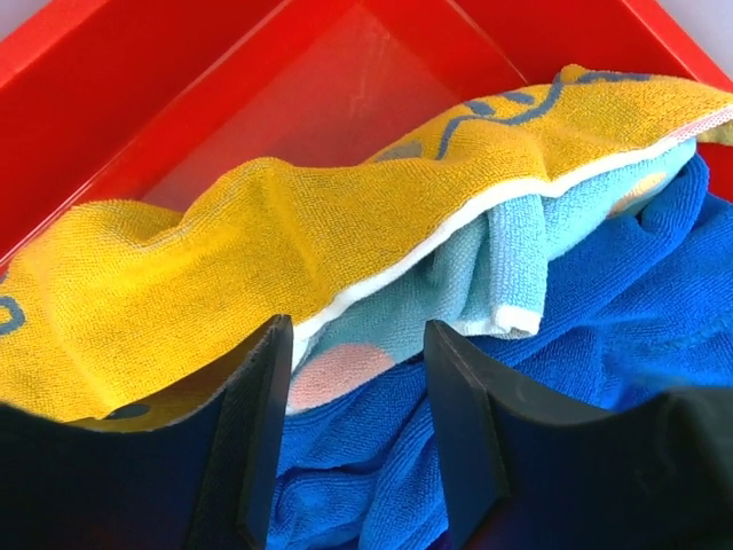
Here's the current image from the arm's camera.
Distance of the spot at (x=577, y=125) from the lens in mm?
approx. 194 mm
Report the depth value at the spot at (x=283, y=147). (Unit: mm)
approx. 249 mm
farther from camera: the spot at (x=69, y=69) or the spot at (x=528, y=254)?
the spot at (x=69, y=69)
how far the spot at (x=616, y=264) from the spot at (x=577, y=125)
(Unit: mm)
approx. 66 mm
Measure the spot at (x=283, y=147) to the spot at (x=528, y=254), straight line. (Unit: mm)
approx. 155 mm
Does the spot at (x=219, y=395) lie farther from the camera than the spot at (x=28, y=147)? True or false?
false
Please report the distance between the lens and the spot at (x=616, y=264). (Unit: mm)
approx. 169 mm
